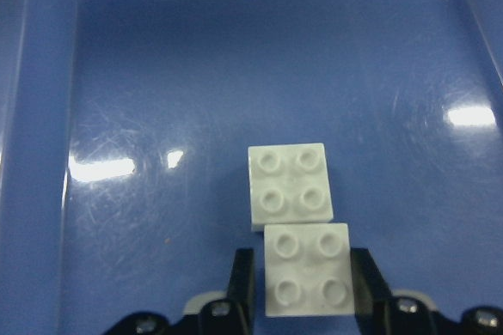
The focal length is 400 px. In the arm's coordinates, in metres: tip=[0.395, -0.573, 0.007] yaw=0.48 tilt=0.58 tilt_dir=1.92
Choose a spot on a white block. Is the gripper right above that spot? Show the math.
White block: pixel (308, 265)
Where the gripper would land: (302, 272)
Offset right in the picture ≈ 0.000 m
Offset up in the picture ≈ 0.001 m
Picture right, in the arm's axes = (cos(yaw), sin(yaw)) = (cos(0.48), sin(0.48)) = (0.887, 0.462)
Picture up, in the arm's axes = (-sin(yaw), cos(yaw)) = (-0.462, 0.887)
Move = offset right × picture right + offset up × picture up = 0.000 × (0.887, 0.462) + 0.001 × (-0.462, 0.887) = (0.000, 0.001) m
New position = tip + move = (0.395, -0.573) + (0.000, 0.001) = (0.395, -0.572) m
Length of the move = √(0.000² + 0.001²) = 0.001 m
Lined up (within 0.02 m)? 0.001 < 0.02, so yes
